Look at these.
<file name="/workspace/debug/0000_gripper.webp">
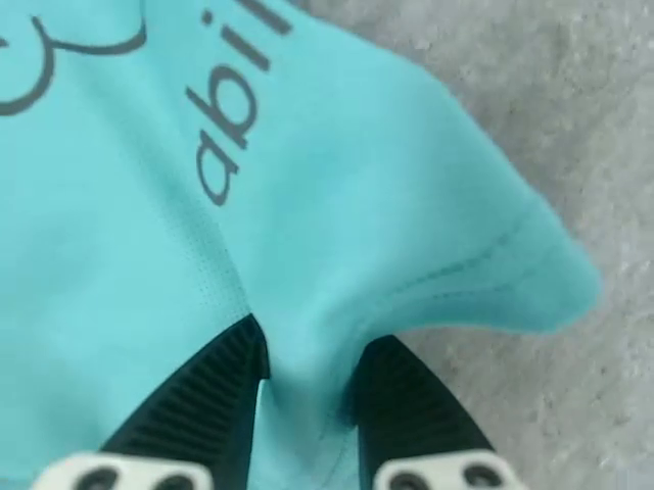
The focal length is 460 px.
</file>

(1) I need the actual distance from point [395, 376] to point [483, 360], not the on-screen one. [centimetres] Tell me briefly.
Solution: The real-world distance between point [395, 376] and point [483, 360] is approximately 9.4 cm.
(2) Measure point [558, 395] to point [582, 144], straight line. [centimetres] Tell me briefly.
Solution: The vector from point [558, 395] to point [582, 144] has a length of 10.6 cm.
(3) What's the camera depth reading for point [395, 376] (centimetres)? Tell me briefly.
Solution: The camera sees point [395, 376] at a depth of 10.4 cm.
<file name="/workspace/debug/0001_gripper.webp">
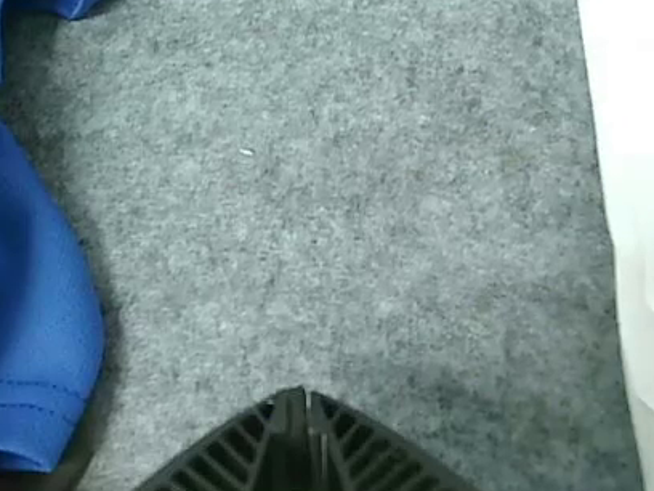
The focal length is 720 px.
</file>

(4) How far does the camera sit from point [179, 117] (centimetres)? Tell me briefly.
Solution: Seen from the camera, point [179, 117] lies at a depth of 19.9 cm.
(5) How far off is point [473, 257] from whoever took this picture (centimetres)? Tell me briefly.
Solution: In camera coordinates, point [473, 257] has a depth of 17.2 cm.
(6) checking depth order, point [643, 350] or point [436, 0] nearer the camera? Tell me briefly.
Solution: Weighing point [643, 350] against point [436, 0] for camera distance, the nearer is point [643, 350].
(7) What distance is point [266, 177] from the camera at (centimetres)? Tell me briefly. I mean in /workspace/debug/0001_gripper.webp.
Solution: Point [266, 177] lies at roughly 18.8 cm from the camera.
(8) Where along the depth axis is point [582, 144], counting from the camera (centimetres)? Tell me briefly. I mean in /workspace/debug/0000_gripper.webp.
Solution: From where the picture was taken, point [582, 144] is about 17.5 cm away.
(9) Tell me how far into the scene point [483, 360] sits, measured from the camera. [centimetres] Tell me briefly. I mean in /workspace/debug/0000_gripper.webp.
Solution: The distance between the lens and point [483, 360] is 18.5 cm.
